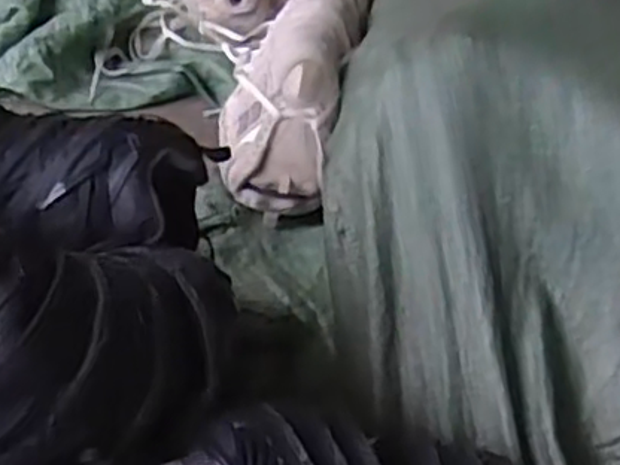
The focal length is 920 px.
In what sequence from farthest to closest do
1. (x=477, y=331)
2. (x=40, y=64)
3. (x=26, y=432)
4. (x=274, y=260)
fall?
(x=40, y=64) > (x=274, y=260) > (x=477, y=331) > (x=26, y=432)

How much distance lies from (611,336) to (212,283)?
437 mm

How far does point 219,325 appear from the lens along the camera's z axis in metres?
0.671

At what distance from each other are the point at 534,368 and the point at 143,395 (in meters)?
0.417

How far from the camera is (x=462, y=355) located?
87.3 cm

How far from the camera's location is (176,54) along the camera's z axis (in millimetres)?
1342

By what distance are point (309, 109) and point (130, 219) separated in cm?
45.4

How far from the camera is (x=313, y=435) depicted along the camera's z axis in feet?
2.152

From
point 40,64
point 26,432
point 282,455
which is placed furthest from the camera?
point 40,64

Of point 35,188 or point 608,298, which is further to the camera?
point 608,298

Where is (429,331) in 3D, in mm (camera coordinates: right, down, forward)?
(114, 94, 879)

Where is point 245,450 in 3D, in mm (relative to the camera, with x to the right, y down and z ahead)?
(-44, 148, 626)

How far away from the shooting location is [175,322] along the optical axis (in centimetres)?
64.2

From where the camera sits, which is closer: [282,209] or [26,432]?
[26,432]

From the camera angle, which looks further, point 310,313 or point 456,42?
point 310,313

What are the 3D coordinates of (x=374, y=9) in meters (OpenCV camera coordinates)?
(0.089, -0.308, 1.263)

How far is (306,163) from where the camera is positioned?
3.561 ft

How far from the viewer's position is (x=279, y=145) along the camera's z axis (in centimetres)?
109.1

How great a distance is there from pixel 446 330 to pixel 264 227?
0.327 meters

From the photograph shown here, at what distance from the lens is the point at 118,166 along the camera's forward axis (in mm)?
694

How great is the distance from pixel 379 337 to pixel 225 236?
0.963ft

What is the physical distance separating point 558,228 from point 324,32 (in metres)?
0.393

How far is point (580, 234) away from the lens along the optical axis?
3.015 feet
